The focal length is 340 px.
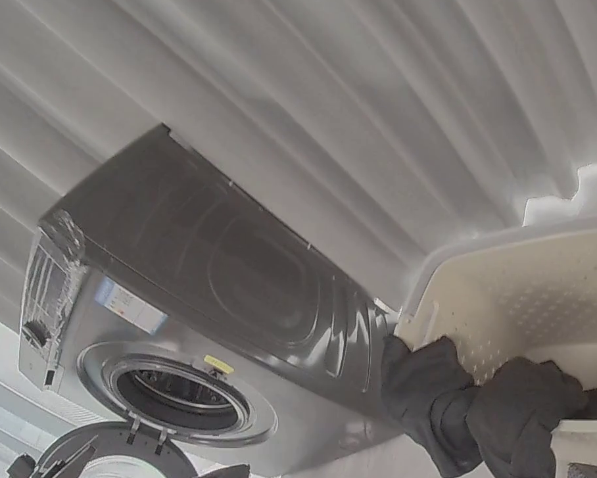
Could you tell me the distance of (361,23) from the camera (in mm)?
624

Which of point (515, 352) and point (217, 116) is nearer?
point (515, 352)

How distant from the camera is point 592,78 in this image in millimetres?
562

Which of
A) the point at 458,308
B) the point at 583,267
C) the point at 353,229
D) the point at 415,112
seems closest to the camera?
the point at 583,267

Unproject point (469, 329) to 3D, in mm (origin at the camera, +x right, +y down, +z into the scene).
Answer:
(290, 152, 521)

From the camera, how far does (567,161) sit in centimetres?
67.4

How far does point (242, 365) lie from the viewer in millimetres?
578

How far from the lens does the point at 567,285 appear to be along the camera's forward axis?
39.8cm

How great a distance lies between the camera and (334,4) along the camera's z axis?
0.619 m

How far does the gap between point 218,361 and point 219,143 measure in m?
0.483

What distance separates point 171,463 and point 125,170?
698 mm

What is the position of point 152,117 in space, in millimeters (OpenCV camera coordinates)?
(-349, -285, 810)

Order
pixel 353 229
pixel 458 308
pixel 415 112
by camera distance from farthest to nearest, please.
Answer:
pixel 353 229 > pixel 415 112 > pixel 458 308

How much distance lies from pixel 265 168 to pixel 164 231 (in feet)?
1.053

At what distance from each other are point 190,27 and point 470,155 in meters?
0.664

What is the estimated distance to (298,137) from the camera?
2.647ft

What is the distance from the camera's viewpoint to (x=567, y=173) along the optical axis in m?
0.683

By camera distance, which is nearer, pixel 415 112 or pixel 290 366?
pixel 290 366

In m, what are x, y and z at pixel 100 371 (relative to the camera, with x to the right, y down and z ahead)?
(-0.439, 0.260, 0.688)

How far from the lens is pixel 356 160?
2.592ft

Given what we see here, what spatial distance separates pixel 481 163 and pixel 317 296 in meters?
0.499

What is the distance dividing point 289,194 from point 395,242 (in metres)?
0.321

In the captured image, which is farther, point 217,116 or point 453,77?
point 217,116
